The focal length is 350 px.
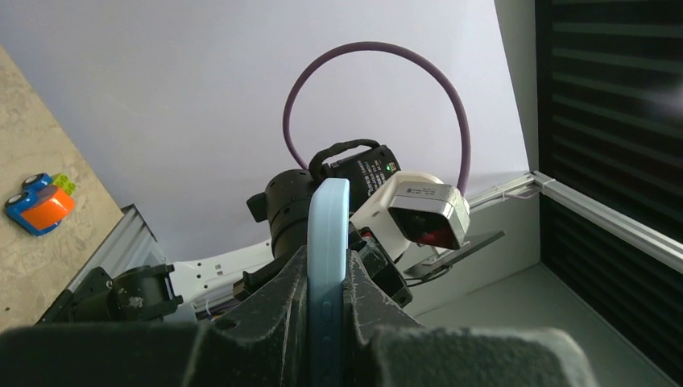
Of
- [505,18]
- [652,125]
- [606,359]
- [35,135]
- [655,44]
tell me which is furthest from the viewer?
[606,359]

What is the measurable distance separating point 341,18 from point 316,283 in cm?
68.9

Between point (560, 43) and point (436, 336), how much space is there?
2660 mm

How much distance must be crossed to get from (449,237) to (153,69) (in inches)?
25.97

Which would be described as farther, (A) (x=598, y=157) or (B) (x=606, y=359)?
(B) (x=606, y=359)

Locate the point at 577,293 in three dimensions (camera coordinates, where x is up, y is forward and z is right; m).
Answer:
(-0.853, 3.007, 2.022)

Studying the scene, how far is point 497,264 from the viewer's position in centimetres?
321.6

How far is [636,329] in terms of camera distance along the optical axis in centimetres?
251.7

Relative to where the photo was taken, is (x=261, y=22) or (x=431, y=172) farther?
(x=431, y=172)

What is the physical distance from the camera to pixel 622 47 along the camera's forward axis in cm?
178.6

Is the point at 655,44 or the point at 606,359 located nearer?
the point at 655,44

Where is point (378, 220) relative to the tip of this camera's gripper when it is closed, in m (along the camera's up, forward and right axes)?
(0.009, 0.077, 0.028)

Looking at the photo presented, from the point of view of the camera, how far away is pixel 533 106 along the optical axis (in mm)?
2458

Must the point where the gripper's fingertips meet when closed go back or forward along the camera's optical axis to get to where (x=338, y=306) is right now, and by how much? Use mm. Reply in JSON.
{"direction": "back", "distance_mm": 48}

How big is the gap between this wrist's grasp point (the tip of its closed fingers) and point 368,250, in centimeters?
6.4

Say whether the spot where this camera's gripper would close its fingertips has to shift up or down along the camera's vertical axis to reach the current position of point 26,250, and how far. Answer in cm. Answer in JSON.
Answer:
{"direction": "down", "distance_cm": 4.9}

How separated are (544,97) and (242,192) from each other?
2417mm

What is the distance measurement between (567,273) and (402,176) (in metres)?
3.504

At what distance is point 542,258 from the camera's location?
3.322m

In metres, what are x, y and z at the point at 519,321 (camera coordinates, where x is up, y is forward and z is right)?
(-1.058, 2.918, 1.464)

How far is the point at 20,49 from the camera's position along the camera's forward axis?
0.586m

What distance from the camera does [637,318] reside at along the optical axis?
2.479 metres

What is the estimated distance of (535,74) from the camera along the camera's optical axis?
2.356 metres

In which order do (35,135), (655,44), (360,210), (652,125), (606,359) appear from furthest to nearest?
1. (606,359)
2. (652,125)
3. (655,44)
4. (35,135)
5. (360,210)

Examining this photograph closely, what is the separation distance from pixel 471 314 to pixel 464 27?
2890 mm

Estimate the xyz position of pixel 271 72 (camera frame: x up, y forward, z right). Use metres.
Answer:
(0.247, 0.691, -0.152)

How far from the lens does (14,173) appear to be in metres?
0.492
